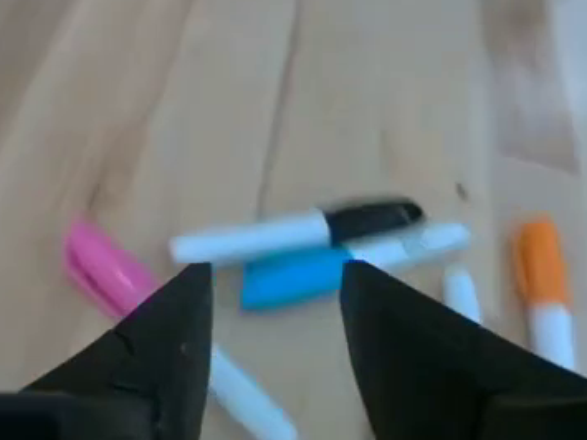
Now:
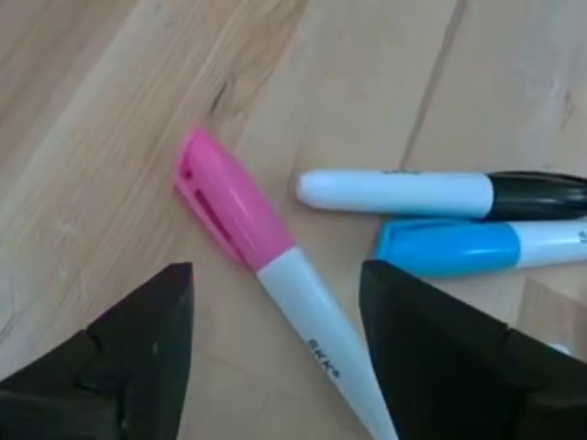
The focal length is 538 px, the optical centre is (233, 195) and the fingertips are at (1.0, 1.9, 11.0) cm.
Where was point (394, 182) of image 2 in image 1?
[249, 234]
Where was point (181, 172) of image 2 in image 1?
[69, 263]
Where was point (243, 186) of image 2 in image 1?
[125, 263]
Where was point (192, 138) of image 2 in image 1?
[75, 234]
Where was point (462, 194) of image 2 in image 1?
[305, 233]
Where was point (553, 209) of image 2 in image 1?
[380, 228]
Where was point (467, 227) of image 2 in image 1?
[313, 256]
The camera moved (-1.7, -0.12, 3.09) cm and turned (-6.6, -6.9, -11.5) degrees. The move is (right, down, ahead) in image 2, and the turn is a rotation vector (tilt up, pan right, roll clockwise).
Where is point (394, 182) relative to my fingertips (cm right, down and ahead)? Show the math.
In image 1: (249, 234)
Lens distortion: small
Without the rotation = (249, 234) rotated by (6.6, 6.9, 11.5) degrees = (312, 181)
Shift in x = 312 - 394 = -82 px
Pixels from centre = 312 - 233 = 79 px
Depth = (focal length · move right - pixels from centre · move ahead) / shift = (538 · (-1.7) - 79 · 3.09) / (-82) = (-914.6 - 244.11) / (-82) = -1158.71 / (-82) = 14.1 cm
Right of the camera = (x - centre x) · depth / focal length = (394 - 233) · 14.1 / 538 = 4.2 cm
Down from the camera = (y - centre y) · depth / focal length = (182 - 195) · 14.1 / 538 = -0.3 cm
Offset = (right, down, depth) - fingertips = (4.2, -0.3, 14.1) - (1.0, 1.9, 11.0) = (3.2, -2.2, 3.1) cm
Between the fingers? no
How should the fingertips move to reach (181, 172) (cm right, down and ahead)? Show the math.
In image 1: (69, 263)
Lens distortion: small
Without the rotation = (69, 263) rotated by (6.6, 6.9, 11.5) degrees = (134, 173)
Shift in x = 134 - 181 = -47 px
Pixels from centre = 134 - 233 = -99 px
Depth = (focal length · move right - pixels from centre · move ahead) / shift = (538 · (-1.7) - (-99) · 3.09) / (-47) = (-914.6 - (-305.91)) / (-47) = -608.69 / (-47) = 13.0 cm
Right of the camera = (x - centre x) · depth / focal length = (181 - 233) · 13.0 / 538 = -1.3 cm
Down from the camera = (y - centre y) · depth / focal length = (172 - 195) · 13.0 / 538 = -0.6 cm
Offset = (right, down, depth) - fingertips = (-1.3, -0.6, 13.0) - (1.0, 1.9, 11.0) = (-2.3, -2.5, 2.0) cm
Between the fingers? no
